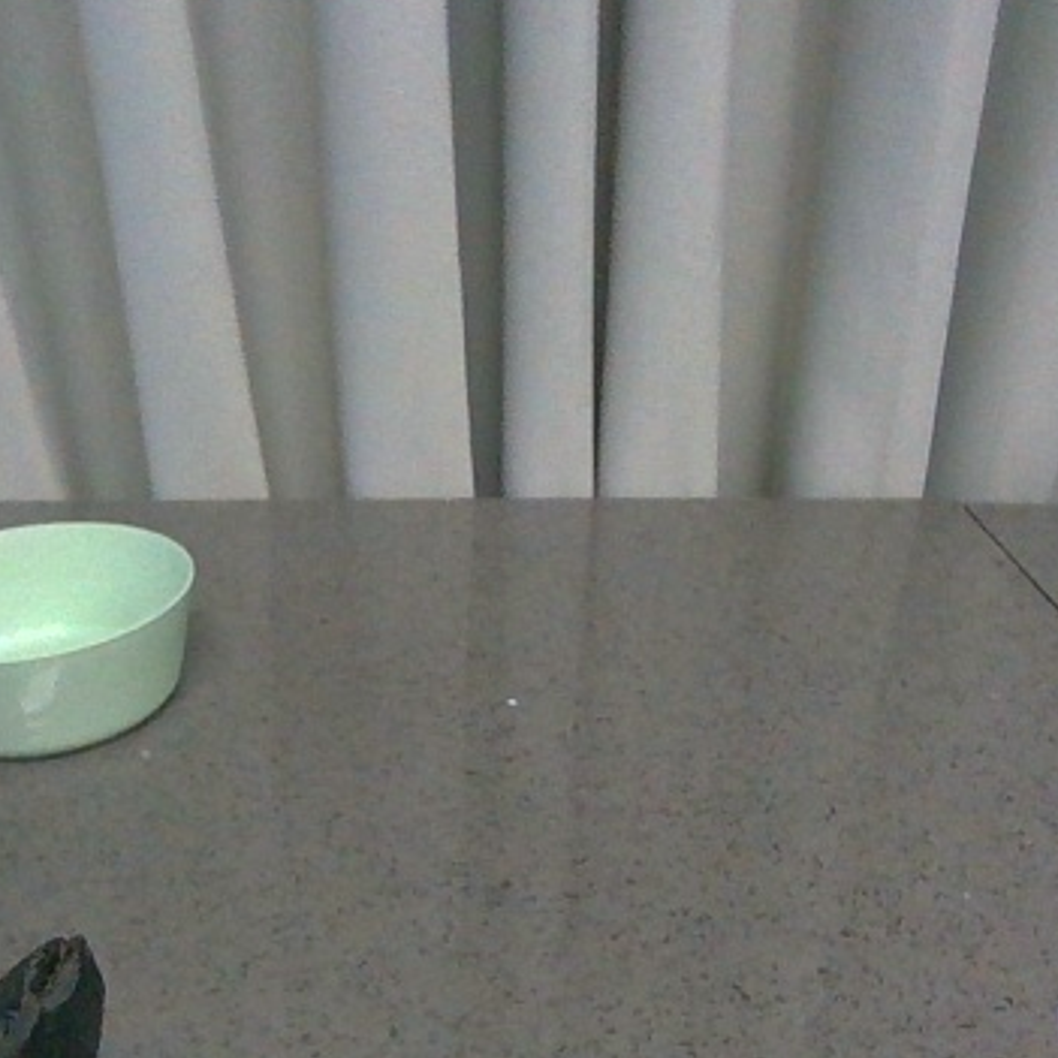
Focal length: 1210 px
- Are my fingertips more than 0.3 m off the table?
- nope
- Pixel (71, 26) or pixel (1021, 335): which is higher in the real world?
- Pixel (71, 26) is higher.
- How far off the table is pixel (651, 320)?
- Its height is 0.095 m.
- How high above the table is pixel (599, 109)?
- It's 0.186 m up.
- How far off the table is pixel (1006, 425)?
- Its height is 0.039 m.
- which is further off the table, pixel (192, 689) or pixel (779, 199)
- Pixel (779, 199) is higher.
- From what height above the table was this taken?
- It's 0.227 m up.
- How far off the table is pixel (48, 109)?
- It's 0.187 m up.
